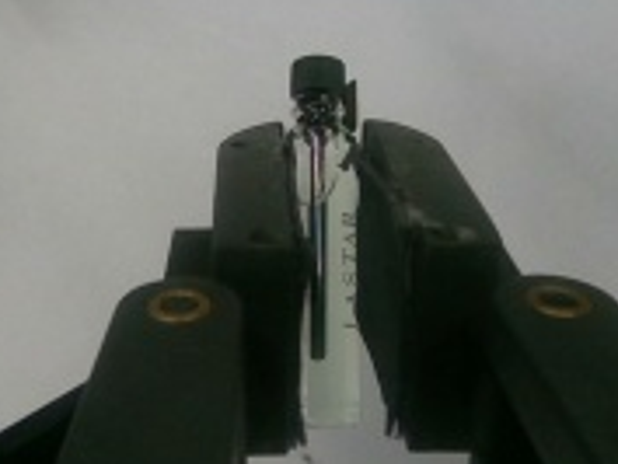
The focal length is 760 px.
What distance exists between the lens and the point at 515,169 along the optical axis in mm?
139

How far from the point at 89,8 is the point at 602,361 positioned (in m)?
0.161

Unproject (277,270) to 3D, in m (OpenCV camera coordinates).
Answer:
(-0.003, 0.004, 0.077)

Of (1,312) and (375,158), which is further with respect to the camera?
(1,312)

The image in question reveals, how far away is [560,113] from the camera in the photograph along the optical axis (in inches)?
5.47

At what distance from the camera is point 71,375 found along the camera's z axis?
16.4 centimetres

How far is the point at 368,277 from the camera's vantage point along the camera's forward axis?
9.0 cm

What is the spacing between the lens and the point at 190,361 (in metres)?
0.064

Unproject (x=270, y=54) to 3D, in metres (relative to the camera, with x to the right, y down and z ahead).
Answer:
(-0.009, -0.039, 0.165)

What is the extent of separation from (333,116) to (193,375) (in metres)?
0.043

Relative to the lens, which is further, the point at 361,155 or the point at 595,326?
the point at 361,155

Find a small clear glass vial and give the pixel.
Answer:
[329, 326]

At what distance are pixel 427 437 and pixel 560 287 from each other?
0.022 meters

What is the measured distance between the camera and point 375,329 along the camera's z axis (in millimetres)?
88

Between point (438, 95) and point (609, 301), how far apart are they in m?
0.081

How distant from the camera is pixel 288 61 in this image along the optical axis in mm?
163

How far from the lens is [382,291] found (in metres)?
0.084

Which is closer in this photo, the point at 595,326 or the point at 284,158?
the point at 595,326
